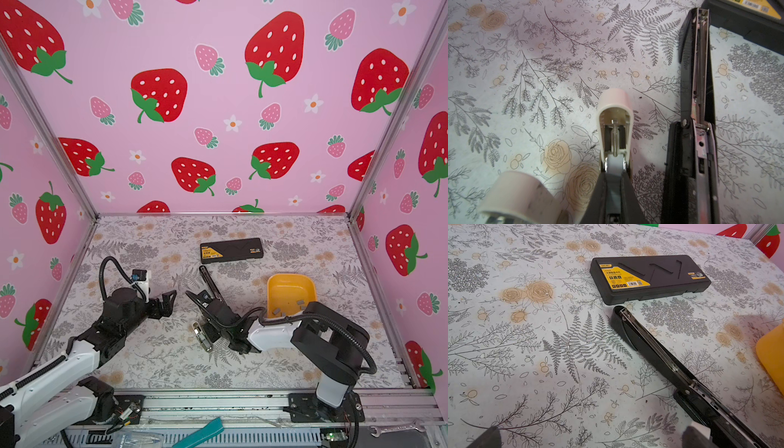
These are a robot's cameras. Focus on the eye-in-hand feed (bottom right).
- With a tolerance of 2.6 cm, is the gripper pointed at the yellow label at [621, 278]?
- no
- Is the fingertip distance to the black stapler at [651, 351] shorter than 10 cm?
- no
